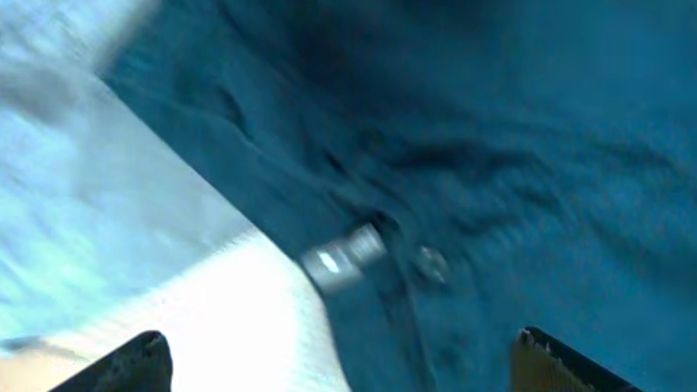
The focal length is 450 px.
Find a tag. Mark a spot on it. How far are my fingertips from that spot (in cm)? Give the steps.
Where the fingertips would meet: at (336, 352), depth ≈ 9.5 cm
Tag: at (345, 256), depth ≈ 28.8 cm
Ahead = object depth − fingertip depth = 28.8 − 9.5 = 19.3 cm
Right of the fingertips ≈ 0.4 cm
Down from the fingertips ≈ 0.6 cm
Straight-line distance = √(ahead² + right² + down²) = √(19.3² + 0.4² + 0.6²) = 19.3 cm
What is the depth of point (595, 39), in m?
0.289
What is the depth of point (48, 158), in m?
0.266
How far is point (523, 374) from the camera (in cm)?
9.1
